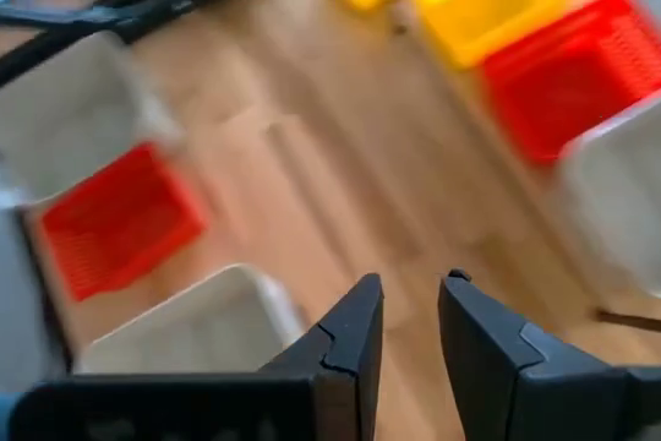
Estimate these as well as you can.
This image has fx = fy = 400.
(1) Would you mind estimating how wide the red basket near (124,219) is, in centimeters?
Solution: approx. 16 centimeters
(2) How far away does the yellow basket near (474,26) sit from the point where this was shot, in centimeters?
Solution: approx. 44 centimeters
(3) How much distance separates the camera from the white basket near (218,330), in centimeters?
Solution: approx. 44 centimeters
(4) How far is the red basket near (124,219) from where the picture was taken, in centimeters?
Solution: approx. 48 centimeters
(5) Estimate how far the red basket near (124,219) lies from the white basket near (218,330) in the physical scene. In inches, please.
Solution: approx. 7 inches
